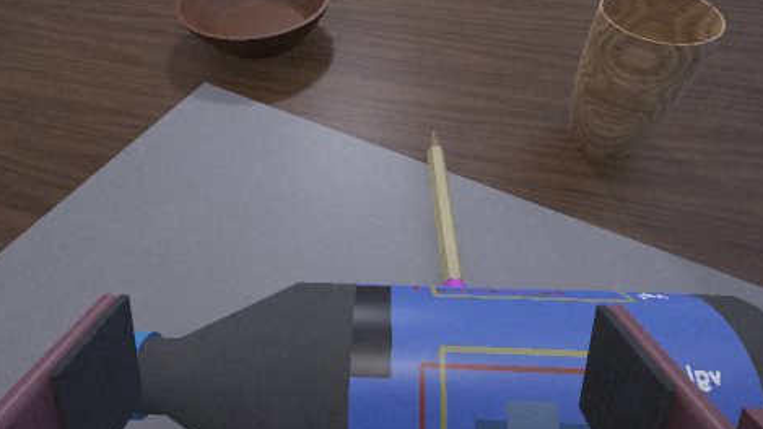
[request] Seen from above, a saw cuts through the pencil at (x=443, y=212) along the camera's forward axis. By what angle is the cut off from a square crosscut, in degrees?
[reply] roughly 89 deg
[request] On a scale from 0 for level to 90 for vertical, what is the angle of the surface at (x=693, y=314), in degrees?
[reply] roughly 27 deg
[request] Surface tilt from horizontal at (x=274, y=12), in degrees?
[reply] roughly 1 deg
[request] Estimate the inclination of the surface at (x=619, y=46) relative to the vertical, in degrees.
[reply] roughly 0 deg
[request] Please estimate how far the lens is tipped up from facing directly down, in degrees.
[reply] roughly 37 deg
